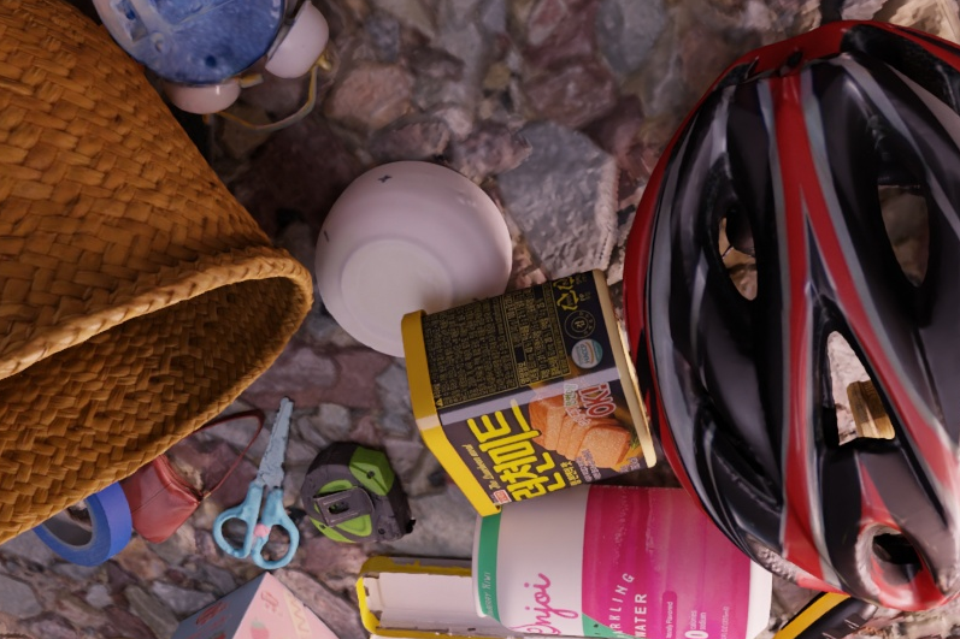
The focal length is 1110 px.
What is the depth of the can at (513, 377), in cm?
57.1
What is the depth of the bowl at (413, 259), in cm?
58.4
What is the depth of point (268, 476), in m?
0.695
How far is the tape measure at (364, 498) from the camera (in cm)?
68.1
